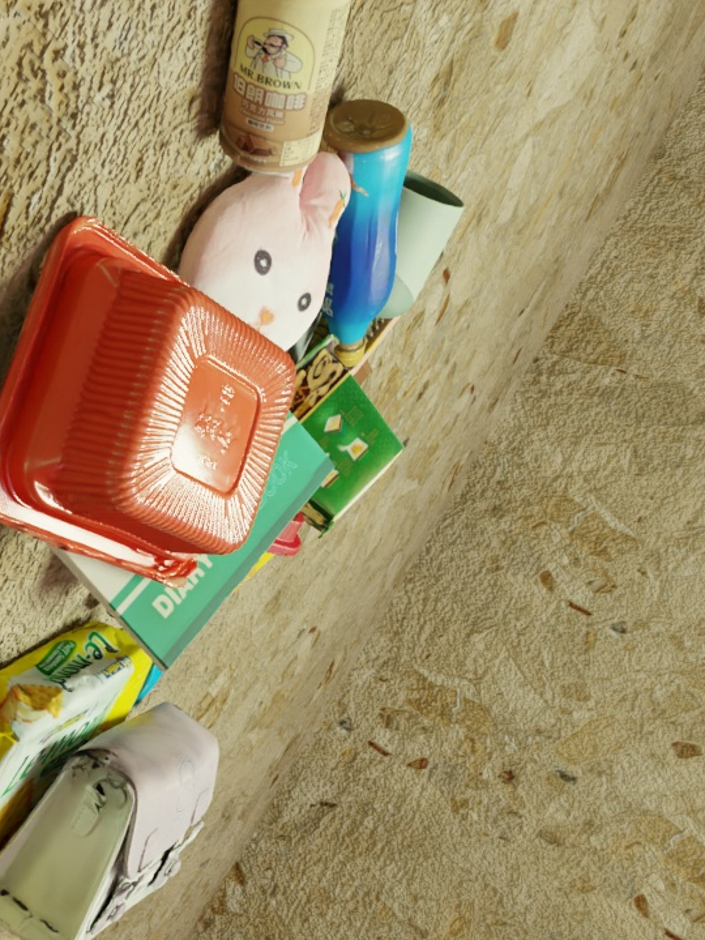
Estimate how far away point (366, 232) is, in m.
0.859
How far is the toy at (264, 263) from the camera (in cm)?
76.4
